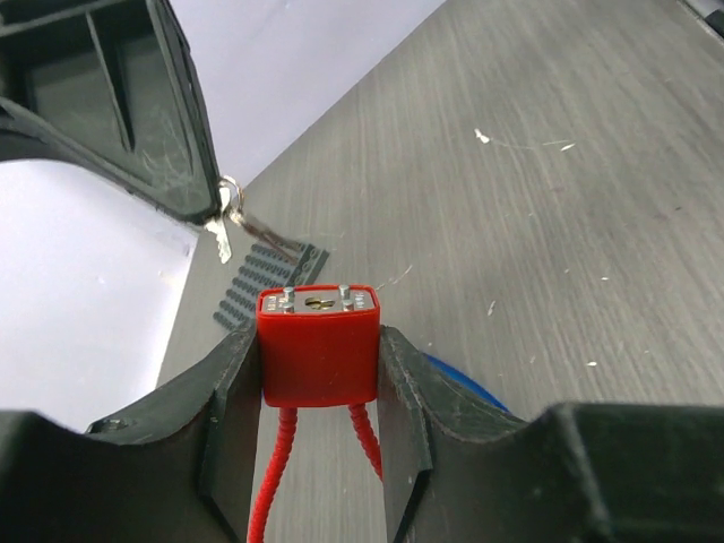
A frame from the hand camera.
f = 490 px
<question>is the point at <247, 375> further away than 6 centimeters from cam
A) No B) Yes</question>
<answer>B) Yes</answer>
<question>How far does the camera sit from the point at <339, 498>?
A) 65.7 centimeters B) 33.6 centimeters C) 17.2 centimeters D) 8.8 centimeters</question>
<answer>B) 33.6 centimeters</answer>
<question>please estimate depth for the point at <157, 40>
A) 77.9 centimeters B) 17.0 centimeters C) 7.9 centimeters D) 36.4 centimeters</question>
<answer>B) 17.0 centimeters</answer>
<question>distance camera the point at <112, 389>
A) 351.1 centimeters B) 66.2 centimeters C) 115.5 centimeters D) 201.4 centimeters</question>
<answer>B) 66.2 centimeters</answer>
